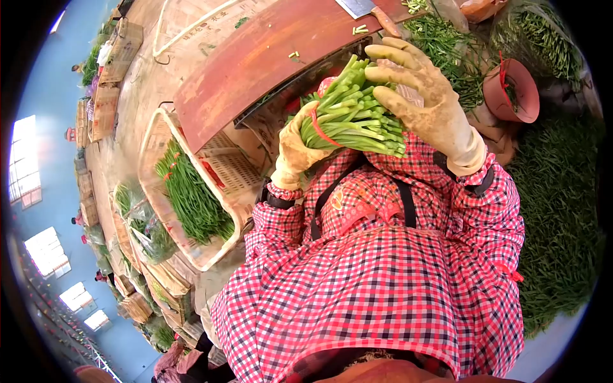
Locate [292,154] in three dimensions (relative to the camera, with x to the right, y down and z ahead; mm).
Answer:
(-36, -56, 366)

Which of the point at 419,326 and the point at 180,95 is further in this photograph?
the point at 180,95

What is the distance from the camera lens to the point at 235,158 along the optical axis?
871mm

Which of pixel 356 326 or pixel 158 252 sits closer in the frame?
pixel 356 326

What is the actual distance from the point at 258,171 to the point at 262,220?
602 millimetres

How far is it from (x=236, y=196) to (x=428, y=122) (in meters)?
0.658

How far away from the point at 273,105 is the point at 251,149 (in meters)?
0.256

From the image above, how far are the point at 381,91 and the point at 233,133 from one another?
0.922m

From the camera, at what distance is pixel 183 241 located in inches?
32.06

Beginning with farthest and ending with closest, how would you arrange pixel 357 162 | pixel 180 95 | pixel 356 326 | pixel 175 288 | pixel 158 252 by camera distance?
pixel 175 288
pixel 158 252
pixel 180 95
pixel 357 162
pixel 356 326

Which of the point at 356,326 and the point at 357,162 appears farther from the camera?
the point at 357,162

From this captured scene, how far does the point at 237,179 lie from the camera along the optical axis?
780mm

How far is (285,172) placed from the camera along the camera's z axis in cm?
38.6

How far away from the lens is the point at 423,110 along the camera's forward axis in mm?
167

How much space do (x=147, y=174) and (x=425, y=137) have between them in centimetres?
120.0

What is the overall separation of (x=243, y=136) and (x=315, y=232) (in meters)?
0.727

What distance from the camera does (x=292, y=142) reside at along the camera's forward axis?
0.352 metres

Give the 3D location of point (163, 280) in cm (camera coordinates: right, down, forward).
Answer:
(-109.0, 70.6, 102.7)

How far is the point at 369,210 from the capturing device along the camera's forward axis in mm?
302

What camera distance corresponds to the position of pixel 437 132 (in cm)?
16.8

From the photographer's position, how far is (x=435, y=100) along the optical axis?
150 millimetres

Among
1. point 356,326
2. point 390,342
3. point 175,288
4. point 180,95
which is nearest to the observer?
point 390,342

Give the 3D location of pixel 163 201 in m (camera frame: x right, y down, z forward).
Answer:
(-0.792, 0.088, 0.842)
